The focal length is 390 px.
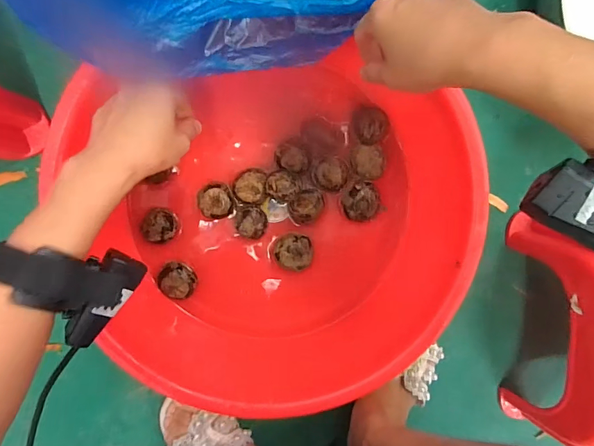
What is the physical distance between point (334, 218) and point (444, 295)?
17.5 centimetres

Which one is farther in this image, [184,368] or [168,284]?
[168,284]

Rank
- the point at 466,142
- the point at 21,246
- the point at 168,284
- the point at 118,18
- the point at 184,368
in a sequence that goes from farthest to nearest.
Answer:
1. the point at 168,284
2. the point at 184,368
3. the point at 466,142
4. the point at 118,18
5. the point at 21,246

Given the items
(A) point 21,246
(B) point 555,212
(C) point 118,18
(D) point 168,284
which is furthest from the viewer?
(D) point 168,284

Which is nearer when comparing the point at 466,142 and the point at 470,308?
the point at 466,142

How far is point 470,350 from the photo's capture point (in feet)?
1.72

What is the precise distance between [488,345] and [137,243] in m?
0.46

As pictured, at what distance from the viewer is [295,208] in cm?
45.0

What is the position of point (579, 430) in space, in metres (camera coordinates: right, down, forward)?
(0.304, 0.223, 0.422)

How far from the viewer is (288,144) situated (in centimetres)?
43.8

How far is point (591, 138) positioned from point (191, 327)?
412 mm

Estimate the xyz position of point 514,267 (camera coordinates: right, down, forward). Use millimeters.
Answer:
(279, 57, 502)

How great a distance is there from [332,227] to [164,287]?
0.705ft

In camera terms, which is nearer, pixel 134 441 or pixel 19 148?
pixel 19 148

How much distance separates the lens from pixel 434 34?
229 millimetres

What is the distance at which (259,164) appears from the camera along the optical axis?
49.1 cm

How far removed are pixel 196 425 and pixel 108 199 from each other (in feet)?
1.06

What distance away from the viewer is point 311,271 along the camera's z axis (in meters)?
0.50

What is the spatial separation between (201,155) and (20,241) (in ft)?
0.81

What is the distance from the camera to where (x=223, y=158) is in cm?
47.5

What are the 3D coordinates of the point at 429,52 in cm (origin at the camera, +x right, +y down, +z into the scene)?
(7.8, -10.0, 23.1)

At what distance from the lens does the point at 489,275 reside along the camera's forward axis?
1.669 feet

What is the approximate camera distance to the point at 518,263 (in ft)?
1.65
